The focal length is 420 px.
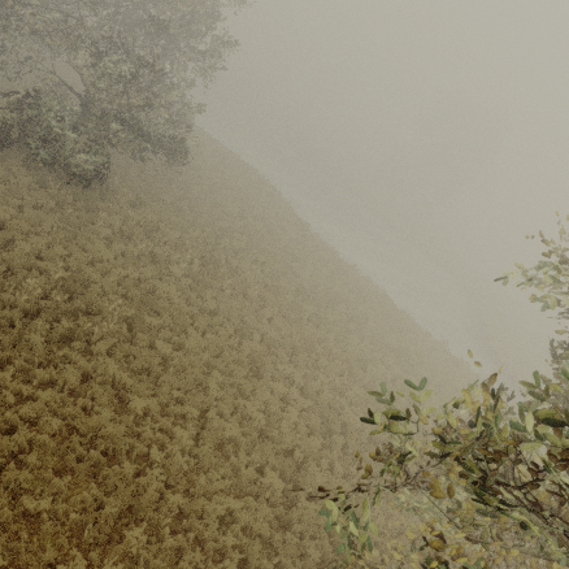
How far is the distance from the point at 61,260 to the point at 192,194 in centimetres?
1311

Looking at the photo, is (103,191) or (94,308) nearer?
(94,308)

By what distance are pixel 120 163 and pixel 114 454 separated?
1780 centimetres

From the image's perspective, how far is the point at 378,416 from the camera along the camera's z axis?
3828 mm

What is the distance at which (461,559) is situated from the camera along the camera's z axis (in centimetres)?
313

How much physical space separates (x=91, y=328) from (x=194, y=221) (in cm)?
1179

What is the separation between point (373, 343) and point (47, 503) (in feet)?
57.3

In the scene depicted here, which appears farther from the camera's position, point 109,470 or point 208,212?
point 208,212

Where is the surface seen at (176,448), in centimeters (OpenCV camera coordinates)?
(-273, 410, 1014)

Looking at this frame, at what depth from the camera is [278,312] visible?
60.6ft

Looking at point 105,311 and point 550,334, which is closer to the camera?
point 105,311

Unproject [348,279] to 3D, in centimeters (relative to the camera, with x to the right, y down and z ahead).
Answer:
(418, -32, 2859)

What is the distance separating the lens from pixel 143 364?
11795 millimetres

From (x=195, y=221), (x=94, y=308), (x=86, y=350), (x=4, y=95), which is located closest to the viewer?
(x=86, y=350)

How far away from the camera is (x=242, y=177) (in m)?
33.3

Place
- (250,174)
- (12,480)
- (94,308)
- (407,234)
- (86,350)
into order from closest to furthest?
(12,480)
(86,350)
(94,308)
(250,174)
(407,234)

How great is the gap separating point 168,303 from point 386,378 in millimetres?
11081

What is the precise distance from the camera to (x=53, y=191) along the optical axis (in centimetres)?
1617

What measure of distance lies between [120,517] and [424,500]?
6.11 m

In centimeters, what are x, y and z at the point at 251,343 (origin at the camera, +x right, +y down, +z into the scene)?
(-131, 223, 1568)
